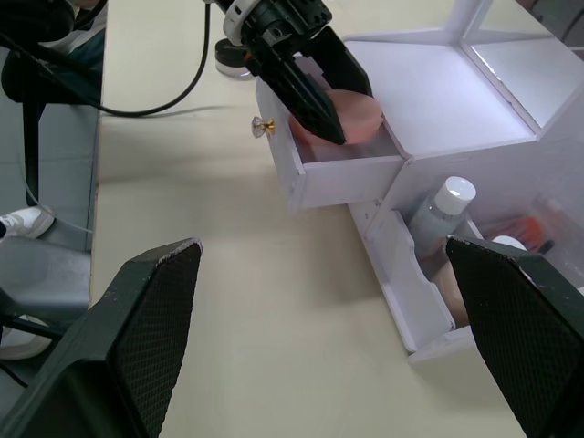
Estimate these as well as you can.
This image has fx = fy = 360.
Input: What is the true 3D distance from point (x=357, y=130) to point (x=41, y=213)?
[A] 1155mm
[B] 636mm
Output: [A]
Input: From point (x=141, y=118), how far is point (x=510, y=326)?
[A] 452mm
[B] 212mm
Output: [A]
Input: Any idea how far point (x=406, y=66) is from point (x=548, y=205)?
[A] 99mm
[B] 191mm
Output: [B]
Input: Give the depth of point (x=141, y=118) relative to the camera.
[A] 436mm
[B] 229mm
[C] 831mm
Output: [A]
